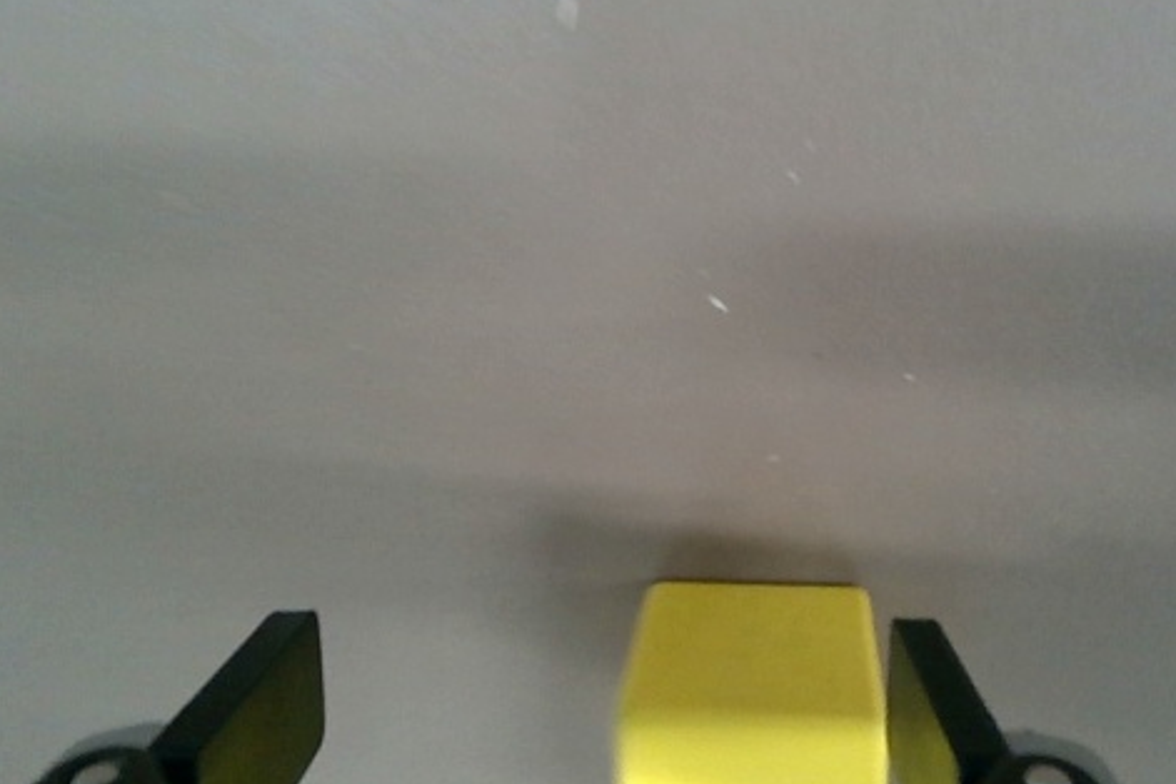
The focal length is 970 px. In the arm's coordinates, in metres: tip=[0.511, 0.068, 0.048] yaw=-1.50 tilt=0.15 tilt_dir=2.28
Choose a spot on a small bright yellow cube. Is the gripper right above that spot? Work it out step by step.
Small bright yellow cube: pixel (752, 722)
Going straight down, the gripper lands at: (655, 510)
Offset right in the picture ≈ 0.024 m
Offset up in the picture ≈ -0.017 m
Picture right, in the arm's axes = (cos(yaw), sin(yaw)) = (cos(-1.50), sin(-1.50)) = (0.071, -0.997)
Picture up, in the arm's axes = (-sin(yaw), cos(yaw)) = (0.997, 0.071)
Move = offset right · picture right + offset up · picture up = 0.024 · (0.071, -0.997) + (-0.017) · (0.997, 0.071) = (-0.015, -0.025) m
Goal = tip + move = (0.511, 0.068) + (-0.015, -0.025) = (0.496, 0.043) m
Distance to move = √((-0.015)² + (-0.025)²) = 0.029 m
Lined up (within 0.02 m)? 0.029 ≥ 0.02, so no
